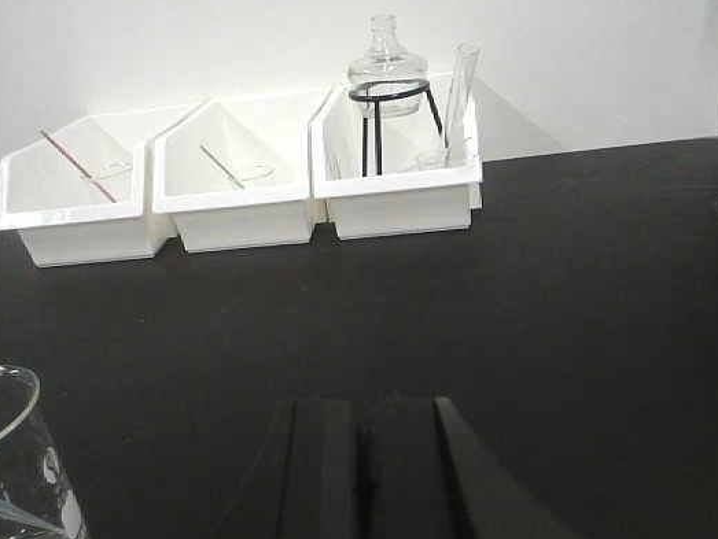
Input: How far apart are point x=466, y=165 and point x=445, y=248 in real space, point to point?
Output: Around 7.7 centimeters, point to point.
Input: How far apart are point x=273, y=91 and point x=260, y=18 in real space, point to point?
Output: Around 8.3 centimeters, point to point.
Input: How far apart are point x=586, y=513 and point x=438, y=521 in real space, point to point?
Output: Around 26.5 centimeters, point to point.
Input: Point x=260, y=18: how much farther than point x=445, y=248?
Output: Point x=260, y=18 is farther by 16.8 centimeters.
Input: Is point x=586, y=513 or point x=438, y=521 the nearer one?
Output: Point x=438, y=521 is the nearer one.
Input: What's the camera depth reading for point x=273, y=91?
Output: Around 82.1 centimeters.
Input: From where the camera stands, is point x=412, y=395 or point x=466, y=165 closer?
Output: It's point x=412, y=395.
